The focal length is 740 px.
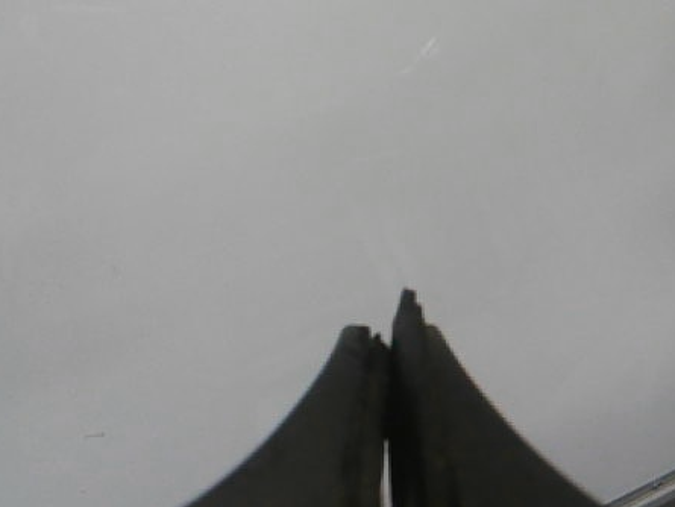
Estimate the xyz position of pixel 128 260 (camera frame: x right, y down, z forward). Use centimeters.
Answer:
(-8.5, 0.2, 31.4)

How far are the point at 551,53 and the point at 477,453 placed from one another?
0.296m

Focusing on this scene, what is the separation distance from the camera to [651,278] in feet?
1.268

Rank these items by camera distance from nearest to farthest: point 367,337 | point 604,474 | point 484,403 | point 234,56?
point 484,403, point 367,337, point 234,56, point 604,474

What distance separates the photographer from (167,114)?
11.96 inches

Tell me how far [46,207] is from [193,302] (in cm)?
7.0

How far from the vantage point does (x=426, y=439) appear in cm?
8.8

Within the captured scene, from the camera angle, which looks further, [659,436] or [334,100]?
[659,436]

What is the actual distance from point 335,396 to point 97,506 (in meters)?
0.276

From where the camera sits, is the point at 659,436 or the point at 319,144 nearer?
the point at 319,144

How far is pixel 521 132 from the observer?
0.346 metres

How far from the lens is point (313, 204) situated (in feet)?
1.081

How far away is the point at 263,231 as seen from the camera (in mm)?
327

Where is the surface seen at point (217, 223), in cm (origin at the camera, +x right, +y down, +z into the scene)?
(-5.1, -1.3, 32.1)

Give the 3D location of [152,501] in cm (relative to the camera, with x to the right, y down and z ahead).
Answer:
(-8.1, 10.9, 34.6)

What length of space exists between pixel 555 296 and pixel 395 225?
0.097 meters

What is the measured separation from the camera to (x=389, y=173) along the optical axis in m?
0.336

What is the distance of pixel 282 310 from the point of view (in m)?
0.339

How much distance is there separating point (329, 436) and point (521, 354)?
308 mm

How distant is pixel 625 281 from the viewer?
1.257 ft

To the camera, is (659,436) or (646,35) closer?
(646,35)

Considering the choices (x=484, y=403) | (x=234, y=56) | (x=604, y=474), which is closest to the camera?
(x=484, y=403)

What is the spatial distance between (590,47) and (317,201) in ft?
0.493
